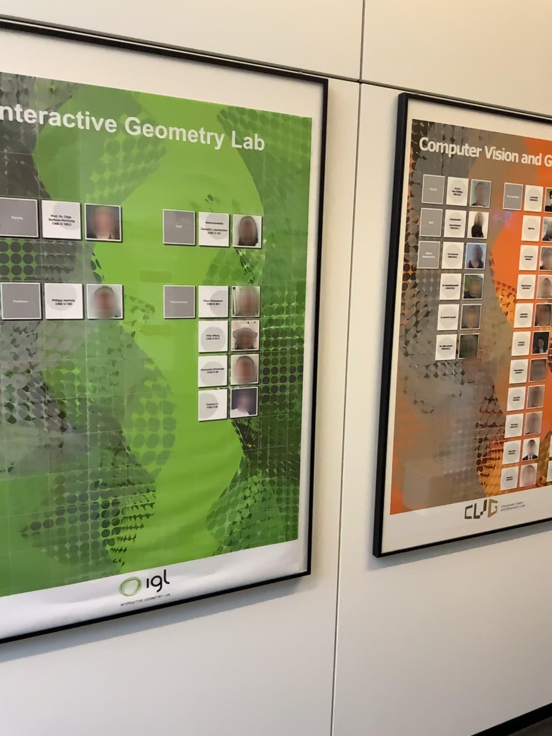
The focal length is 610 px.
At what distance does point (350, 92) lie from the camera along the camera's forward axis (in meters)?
1.56

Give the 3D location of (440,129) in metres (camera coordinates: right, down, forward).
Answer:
(0.45, -0.63, 1.68)

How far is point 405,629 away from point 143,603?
0.89 metres

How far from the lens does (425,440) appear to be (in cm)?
182

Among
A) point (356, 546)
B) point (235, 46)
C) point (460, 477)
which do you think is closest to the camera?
point (235, 46)

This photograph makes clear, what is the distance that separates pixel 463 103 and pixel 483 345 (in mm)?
698

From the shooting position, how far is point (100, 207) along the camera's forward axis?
132 cm

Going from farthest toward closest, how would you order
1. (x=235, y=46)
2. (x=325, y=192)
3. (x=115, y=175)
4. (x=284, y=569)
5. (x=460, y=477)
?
1. (x=460, y=477)
2. (x=284, y=569)
3. (x=325, y=192)
4. (x=235, y=46)
5. (x=115, y=175)

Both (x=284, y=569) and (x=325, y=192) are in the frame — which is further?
(x=284, y=569)

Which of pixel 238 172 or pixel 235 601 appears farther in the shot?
pixel 235 601

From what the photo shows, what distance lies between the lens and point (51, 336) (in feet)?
4.31

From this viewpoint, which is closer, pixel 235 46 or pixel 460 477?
pixel 235 46

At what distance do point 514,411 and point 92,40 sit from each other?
157 centimetres

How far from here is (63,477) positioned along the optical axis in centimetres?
137

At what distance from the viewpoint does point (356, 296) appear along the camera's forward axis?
5.45 ft

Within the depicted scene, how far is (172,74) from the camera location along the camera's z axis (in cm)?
134

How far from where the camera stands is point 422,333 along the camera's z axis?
5.77ft

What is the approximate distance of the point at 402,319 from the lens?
5.63ft

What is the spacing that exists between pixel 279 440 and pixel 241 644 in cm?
58

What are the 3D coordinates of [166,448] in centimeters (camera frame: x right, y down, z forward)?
(-26, 21, 147)

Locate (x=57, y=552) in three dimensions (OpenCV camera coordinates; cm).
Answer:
(-49, 43, 138)

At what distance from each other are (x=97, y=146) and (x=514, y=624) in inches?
80.5

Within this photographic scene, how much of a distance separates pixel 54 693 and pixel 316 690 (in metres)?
0.75
